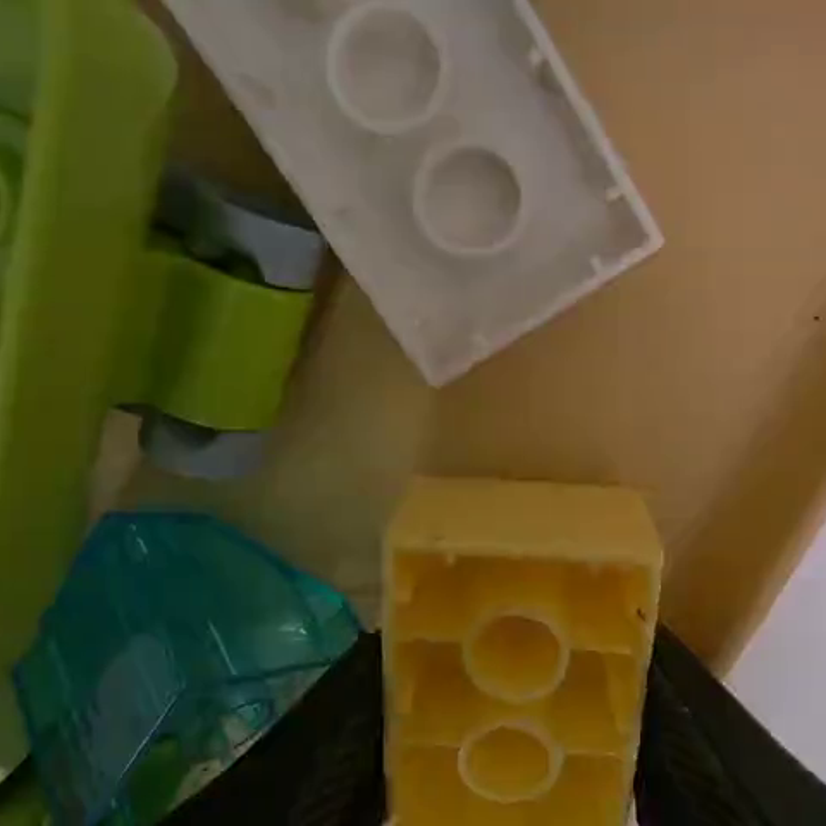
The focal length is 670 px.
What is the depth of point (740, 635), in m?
0.10
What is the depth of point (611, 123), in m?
0.08
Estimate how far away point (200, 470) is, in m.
0.08
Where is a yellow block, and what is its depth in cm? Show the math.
Position in the image: (523, 603)
Endpoints: (384, 652), (651, 652)
Size in pixels = 651 - 384 = 267 px
Physical size ≈ 3.1 cm
Depth = focal length · physical size / size in pixels = 670 · 3.1 / 267 = 7.8 cm
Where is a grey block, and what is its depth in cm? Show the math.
Position in the image: (410, 164)
Endpoints: (301, 199), (547, 31)
Size in pixels = √((547 - 301)² + (199 - 31)²) = 298 px
Physical size ≈ 3.2 cm
Depth = focal length · physical size / size in pixels = 670 · 3.2 / 298 = 7.2 cm
